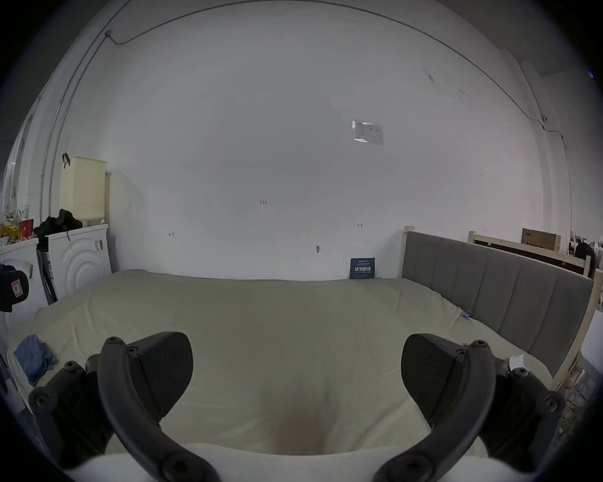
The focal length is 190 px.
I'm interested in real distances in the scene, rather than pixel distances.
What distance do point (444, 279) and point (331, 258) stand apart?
676mm

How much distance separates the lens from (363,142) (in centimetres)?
109.4

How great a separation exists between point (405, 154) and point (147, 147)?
1863 millimetres

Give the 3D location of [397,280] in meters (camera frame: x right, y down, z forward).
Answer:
(0.596, 0.243, 1.059)

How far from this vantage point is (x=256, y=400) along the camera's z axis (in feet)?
1.012

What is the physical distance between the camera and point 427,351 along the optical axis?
6.2cm

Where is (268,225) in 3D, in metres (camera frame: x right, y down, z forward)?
(-0.197, -0.093, 1.119)

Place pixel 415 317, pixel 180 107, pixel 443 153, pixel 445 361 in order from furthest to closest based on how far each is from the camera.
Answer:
pixel 443 153
pixel 180 107
pixel 415 317
pixel 445 361

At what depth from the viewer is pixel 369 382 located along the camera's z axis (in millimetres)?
359

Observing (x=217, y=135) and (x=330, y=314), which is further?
(x=217, y=135)

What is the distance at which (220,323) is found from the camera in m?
0.594

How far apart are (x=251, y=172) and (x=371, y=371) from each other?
3.670ft

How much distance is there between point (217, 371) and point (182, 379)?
440 millimetres

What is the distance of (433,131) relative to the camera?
1105mm

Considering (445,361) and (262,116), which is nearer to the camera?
(445,361)

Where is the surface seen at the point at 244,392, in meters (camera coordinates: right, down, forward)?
(-0.129, 0.344, 0.326)

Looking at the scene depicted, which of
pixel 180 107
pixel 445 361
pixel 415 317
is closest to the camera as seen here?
pixel 445 361

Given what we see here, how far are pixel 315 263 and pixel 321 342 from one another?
66.9cm

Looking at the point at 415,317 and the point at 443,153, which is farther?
the point at 443,153

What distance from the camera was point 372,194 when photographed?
1.148m

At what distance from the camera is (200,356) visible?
41.5 cm

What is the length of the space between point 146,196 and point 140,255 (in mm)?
443

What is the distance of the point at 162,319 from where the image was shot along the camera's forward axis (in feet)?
1.793
